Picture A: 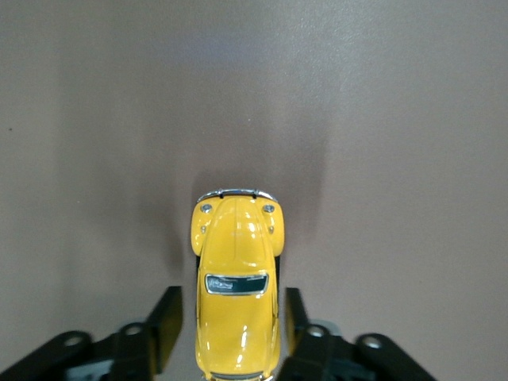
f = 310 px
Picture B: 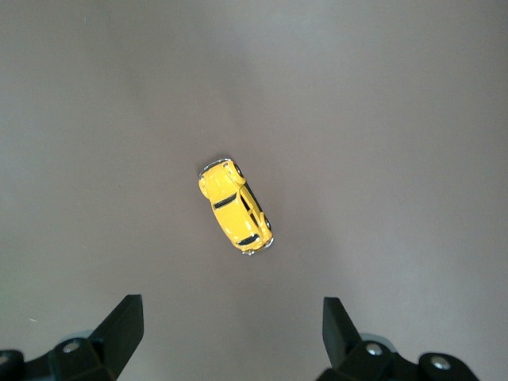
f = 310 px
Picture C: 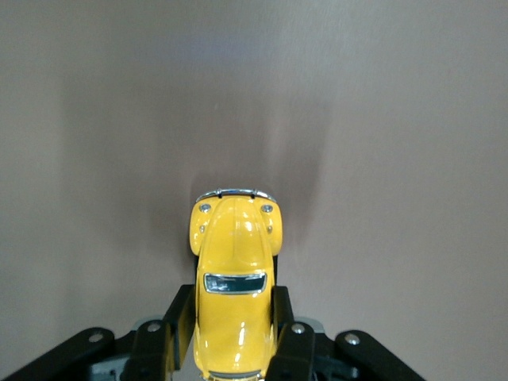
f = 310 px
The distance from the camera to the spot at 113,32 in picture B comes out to 32.6 centimetres.
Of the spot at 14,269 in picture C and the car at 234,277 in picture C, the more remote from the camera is the spot at 14,269 in picture C.
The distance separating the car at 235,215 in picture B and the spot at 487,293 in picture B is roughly 29.5 centimetres.
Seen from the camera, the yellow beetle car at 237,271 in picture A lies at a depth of 14.1 centimetres.
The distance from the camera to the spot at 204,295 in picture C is 13.9 centimetres.
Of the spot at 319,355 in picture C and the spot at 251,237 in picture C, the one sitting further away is the spot at 251,237 in picture C.
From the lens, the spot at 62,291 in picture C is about 17.0 centimetres away.
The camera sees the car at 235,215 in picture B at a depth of 31.9 centimetres.
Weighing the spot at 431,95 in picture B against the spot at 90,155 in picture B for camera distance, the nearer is the spot at 431,95 in picture B.
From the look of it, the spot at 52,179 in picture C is 16.0 centimetres from the camera.
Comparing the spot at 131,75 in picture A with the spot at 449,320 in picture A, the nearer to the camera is the spot at 131,75 in picture A.
